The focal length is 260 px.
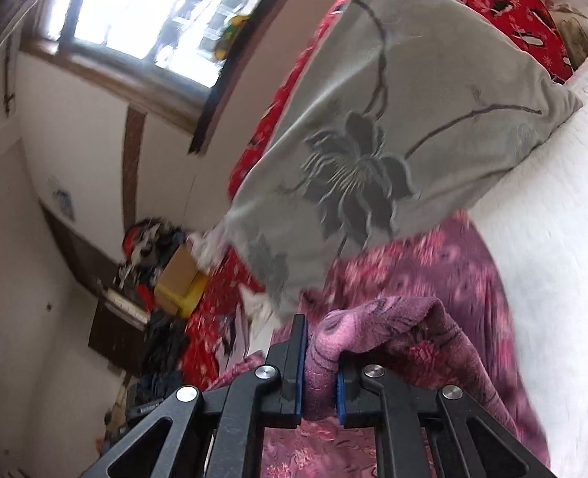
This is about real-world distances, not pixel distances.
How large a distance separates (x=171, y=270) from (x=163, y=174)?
433 millimetres

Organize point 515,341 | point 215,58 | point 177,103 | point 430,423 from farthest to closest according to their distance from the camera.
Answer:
point 177,103 > point 215,58 > point 515,341 > point 430,423

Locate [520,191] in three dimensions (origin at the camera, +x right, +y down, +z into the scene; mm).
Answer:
(237, -56, 191)

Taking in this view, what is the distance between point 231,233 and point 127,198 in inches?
38.29

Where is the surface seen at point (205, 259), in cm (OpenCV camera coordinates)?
(-31.3, 6.8, 87.1)

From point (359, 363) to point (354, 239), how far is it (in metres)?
0.287

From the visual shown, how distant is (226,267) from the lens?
0.862 m

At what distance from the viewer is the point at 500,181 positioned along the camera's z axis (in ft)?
0.731

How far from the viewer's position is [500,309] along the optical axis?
14.4 cm

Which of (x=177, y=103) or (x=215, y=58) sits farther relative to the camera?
(x=177, y=103)

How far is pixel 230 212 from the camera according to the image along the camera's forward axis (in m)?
0.575

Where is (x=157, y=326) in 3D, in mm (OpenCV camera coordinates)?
(-650, 398, 1042)

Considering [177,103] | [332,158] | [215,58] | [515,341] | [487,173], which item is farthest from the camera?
[177,103]

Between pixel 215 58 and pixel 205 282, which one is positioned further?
pixel 205 282

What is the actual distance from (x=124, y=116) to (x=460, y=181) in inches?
44.95

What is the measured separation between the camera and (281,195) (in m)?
0.417

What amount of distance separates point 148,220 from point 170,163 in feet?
1.304

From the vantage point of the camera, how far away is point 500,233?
0.198 meters

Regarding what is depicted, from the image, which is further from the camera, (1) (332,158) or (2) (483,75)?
(1) (332,158)

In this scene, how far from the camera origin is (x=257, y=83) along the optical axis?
0.649 metres

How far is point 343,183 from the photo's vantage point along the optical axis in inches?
13.23

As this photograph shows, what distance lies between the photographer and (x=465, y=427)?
0.139ft

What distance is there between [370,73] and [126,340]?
4.510m
